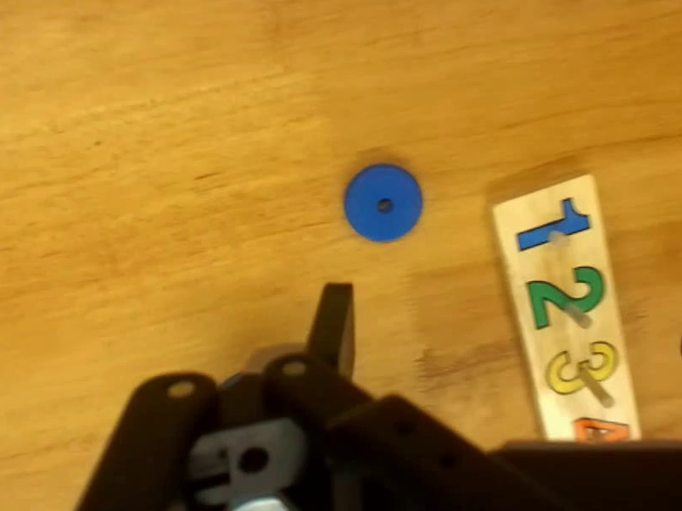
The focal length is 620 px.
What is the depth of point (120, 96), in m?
0.270
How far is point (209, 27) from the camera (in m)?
0.269
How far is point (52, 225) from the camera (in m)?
0.281
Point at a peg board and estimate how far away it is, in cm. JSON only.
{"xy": [568, 336], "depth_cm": 33.0}
